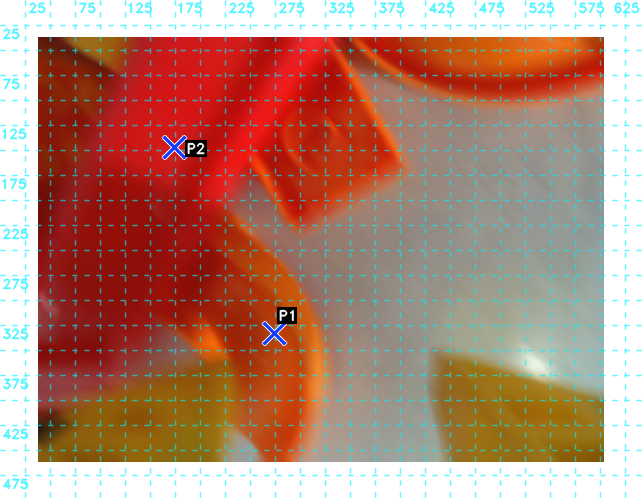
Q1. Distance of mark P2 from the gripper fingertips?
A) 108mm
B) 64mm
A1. B

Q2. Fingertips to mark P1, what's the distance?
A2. 19mm

